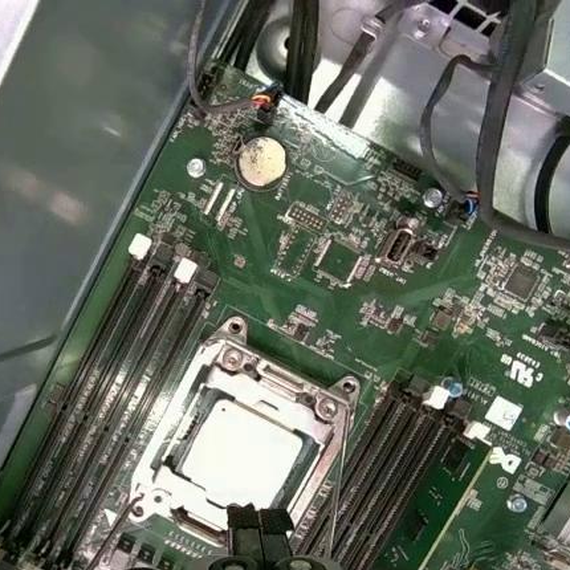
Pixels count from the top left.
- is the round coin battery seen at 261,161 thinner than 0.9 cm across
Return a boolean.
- false
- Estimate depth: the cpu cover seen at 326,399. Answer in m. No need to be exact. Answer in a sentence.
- The cpu cover seen at 326,399 appears at a camera distance of 0.22 m.
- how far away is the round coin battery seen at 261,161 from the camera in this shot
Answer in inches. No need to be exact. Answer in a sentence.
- The range from the camera to the round coin battery seen at 261,161 is 8 in.
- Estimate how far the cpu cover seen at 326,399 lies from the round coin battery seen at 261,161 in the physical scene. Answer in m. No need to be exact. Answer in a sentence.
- The direct distance between the round coin battery seen at 261,161 and the cpu cover seen at 326,399 works out to 0.10 m.
